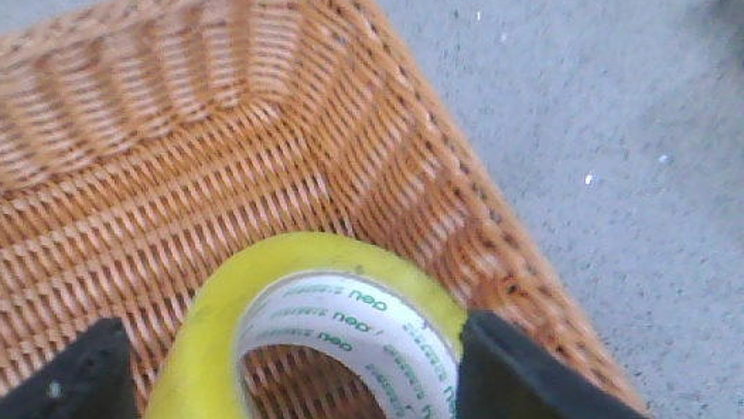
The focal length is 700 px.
Input: What distance along the pointing axis separates the jaws from the brown wicker basket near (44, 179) (meters)?
Output: 0.188 metres
Input: Is the tape left or right of the gripper, and by how much (meters)?
Output: right: 0.016 metres
Input: With a tolerance of 0.05 metres, is the gripper pointed at the brown wicker basket? Yes or no?
Output: no
Input: Work out how far the tape is from the camera's viewpoint. (Unit: meters)
Output: 0.235 metres
